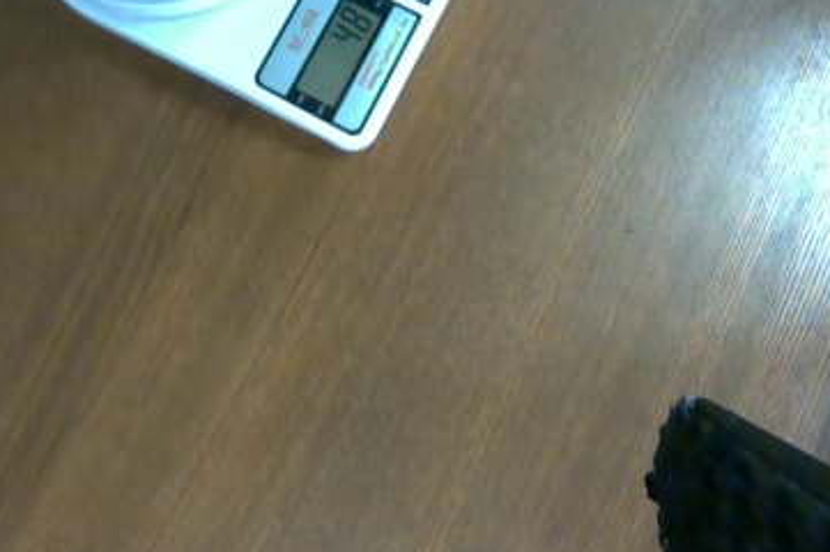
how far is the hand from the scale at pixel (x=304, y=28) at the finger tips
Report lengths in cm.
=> 27.7 centimeters away.
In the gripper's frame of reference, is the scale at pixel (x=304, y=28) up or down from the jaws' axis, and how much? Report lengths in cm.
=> You'd move 2.5 centimeters down.
